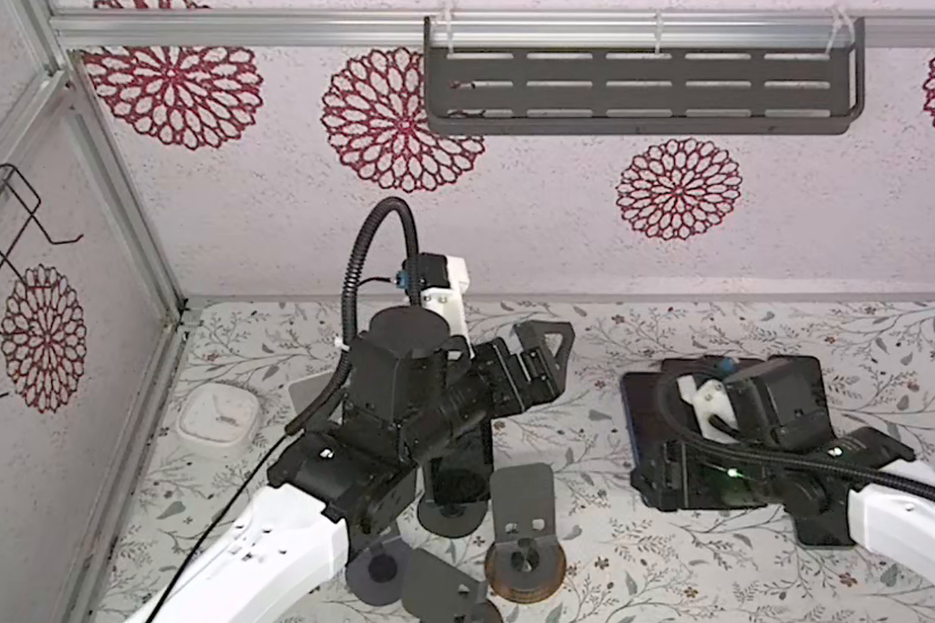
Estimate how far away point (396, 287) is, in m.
0.668
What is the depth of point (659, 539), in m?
0.994
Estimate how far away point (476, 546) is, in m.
0.984
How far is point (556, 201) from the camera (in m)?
1.162
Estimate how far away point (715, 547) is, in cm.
98.9
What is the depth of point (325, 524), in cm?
53.0
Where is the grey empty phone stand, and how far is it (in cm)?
(376, 579), 95.6 cm
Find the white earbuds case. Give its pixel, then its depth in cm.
(218, 411), 106.7 cm
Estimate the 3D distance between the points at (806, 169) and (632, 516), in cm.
51.9
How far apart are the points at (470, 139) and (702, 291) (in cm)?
42.7
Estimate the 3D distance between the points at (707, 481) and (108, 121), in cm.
84.8
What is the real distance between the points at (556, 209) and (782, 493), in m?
0.634
